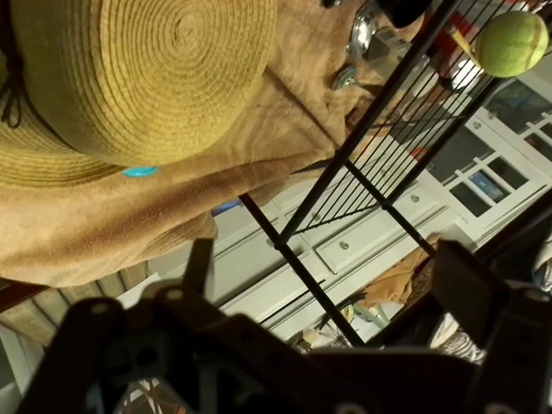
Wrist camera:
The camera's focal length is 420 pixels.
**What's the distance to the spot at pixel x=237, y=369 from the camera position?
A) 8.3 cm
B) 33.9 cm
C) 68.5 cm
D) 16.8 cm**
A

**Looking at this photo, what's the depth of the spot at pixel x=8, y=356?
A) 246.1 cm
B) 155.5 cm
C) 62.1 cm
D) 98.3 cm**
B

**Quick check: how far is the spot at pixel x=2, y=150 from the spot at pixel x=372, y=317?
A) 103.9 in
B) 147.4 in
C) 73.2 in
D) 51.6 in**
C

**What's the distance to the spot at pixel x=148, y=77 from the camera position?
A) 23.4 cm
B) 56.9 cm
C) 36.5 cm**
A

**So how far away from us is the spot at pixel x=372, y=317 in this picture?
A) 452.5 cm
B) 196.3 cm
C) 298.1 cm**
B

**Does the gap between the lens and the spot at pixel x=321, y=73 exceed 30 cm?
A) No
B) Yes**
B

